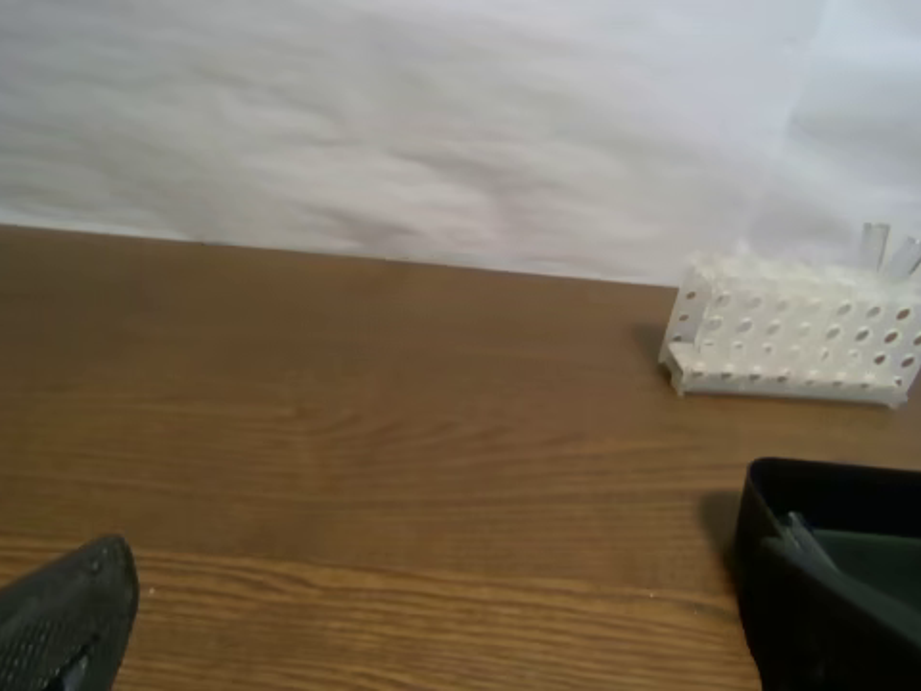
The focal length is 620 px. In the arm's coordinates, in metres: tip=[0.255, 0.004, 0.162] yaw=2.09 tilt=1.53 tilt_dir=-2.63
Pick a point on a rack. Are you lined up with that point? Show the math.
Rack: at (802, 331)
Where the gripper would land if lowered vertically: below the image
Gap right in the image ≈ 0.257 m
Gap up in the image ≈ 0.345 m
Image right, in the arm's axes = (cos(yaw), sin(yaw)) = (cos(2.09), sin(2.09)) = (-0.496, 0.868)
Image up, in the arm's axes = (-sin(yaw), cos(yaw)) = (-0.868, -0.496)
Move = gap right * image right + gap up * image up = 0.257 * (-0.496, 0.868) + 0.345 * (-0.868, -0.496) = (-0.427, 0.052) m
Target = tip + move = (0.255, 0.004) + (-0.427, 0.052) = (-0.172, 0.056) m
Length of the move = sqrt((-0.427)^2 + 0.052^2) = 0.430 m
Lined up (within 0.02 m)? 0.430 >= 0.02, so no
